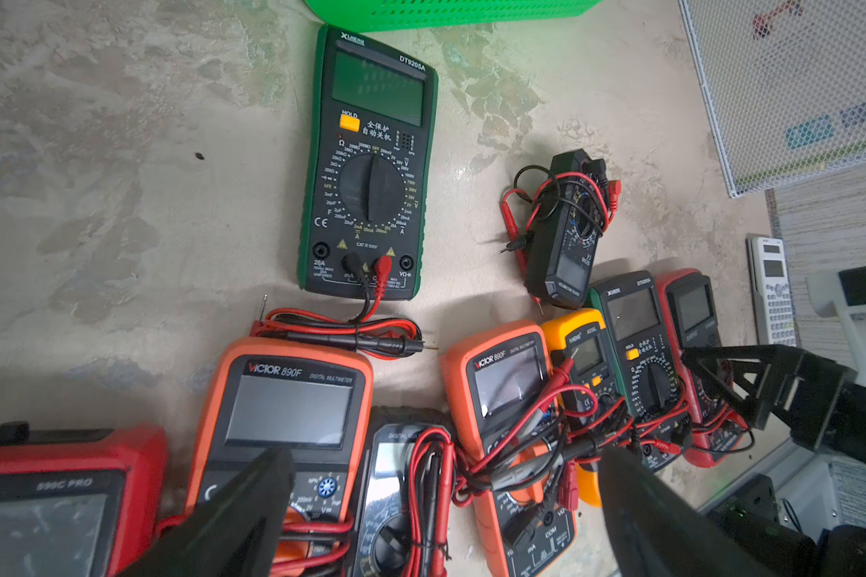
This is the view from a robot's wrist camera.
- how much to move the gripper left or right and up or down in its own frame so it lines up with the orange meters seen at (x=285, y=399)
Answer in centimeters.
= 8.5 left, then 3.8 down
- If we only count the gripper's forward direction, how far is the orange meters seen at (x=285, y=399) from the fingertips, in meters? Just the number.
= 0.060
